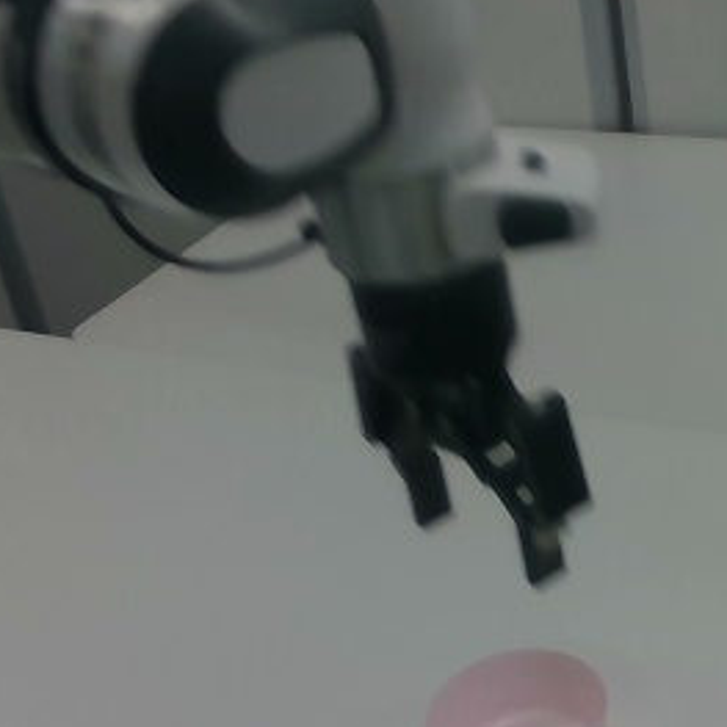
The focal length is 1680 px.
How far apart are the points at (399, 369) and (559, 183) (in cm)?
11.5
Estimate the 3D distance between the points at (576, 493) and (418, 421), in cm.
9.4
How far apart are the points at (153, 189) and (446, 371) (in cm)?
16.9
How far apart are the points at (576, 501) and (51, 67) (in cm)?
29.7
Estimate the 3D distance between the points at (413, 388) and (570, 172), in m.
0.143
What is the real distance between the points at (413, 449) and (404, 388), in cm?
5.1
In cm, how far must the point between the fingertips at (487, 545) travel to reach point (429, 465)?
5.4
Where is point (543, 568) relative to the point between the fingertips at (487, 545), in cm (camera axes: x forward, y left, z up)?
-4.7, -2.9, -0.9
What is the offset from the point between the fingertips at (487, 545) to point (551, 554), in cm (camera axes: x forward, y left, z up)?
-4.8, -3.3, -0.3
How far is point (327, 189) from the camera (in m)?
0.727
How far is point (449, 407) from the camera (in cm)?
79.6
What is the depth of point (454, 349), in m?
0.764
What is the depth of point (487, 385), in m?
0.779
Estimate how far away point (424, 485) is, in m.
0.879
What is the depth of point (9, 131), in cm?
70.0
